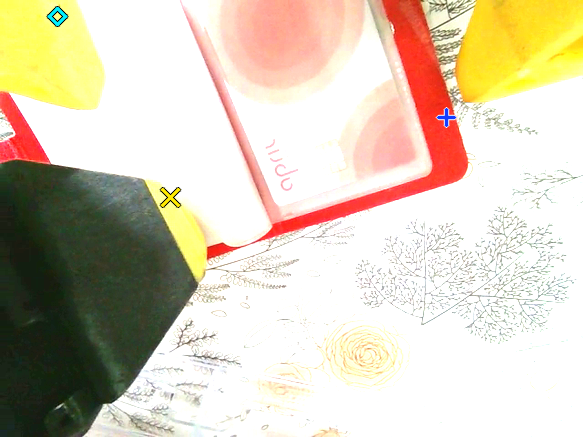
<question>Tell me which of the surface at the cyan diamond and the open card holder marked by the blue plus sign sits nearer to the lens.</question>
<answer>surface at the cyan diamond</answer>
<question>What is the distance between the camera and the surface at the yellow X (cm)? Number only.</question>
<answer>11.1</answer>
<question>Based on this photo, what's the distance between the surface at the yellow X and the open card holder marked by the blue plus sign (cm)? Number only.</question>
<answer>9.5</answer>
